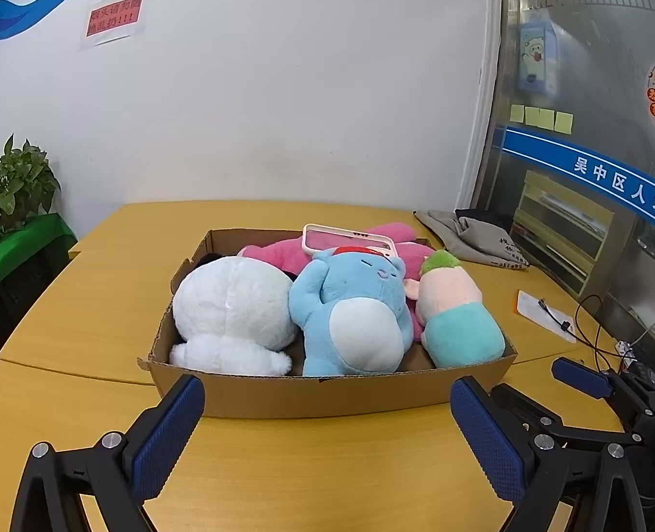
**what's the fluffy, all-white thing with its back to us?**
a plush toy

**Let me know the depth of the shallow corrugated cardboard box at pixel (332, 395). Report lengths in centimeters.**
about 28.7 cm

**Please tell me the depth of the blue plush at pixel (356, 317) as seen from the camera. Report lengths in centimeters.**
about 32.0 cm

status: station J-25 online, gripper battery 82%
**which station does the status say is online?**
The status says station J-25 is online.

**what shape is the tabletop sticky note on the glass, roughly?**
Each sticky note on the glass is roughly square.

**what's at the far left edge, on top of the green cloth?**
a leafy green plant

